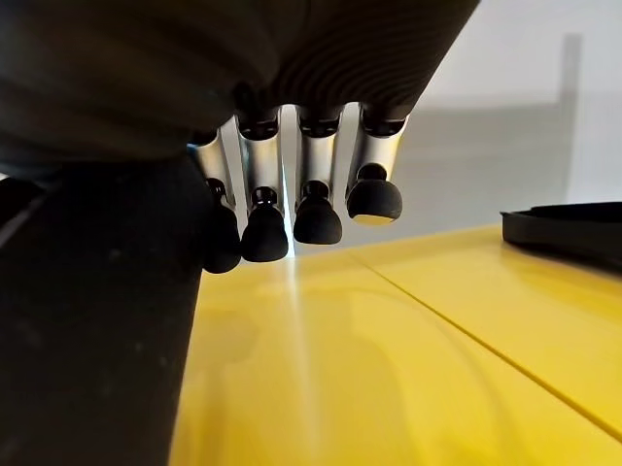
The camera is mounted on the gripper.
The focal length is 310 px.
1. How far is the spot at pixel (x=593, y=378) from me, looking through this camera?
12.9 cm
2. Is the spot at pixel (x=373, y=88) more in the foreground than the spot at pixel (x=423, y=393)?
yes
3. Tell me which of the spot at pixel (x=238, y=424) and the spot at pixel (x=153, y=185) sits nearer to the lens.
the spot at pixel (x=153, y=185)
